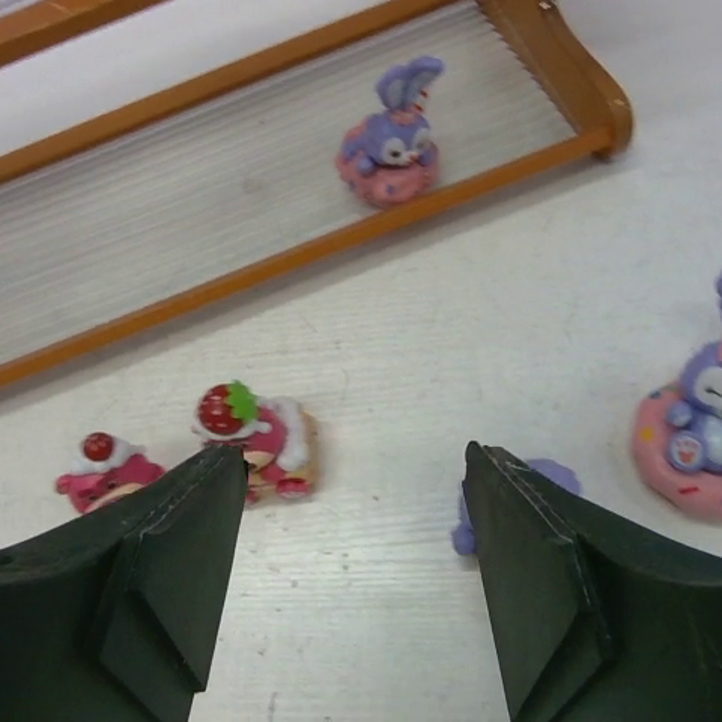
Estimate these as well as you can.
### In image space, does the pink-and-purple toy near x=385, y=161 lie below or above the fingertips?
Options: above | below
above

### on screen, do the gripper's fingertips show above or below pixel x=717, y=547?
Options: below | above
above

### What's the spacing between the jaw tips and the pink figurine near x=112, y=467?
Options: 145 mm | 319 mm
145 mm

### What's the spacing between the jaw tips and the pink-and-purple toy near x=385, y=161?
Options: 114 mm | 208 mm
208 mm

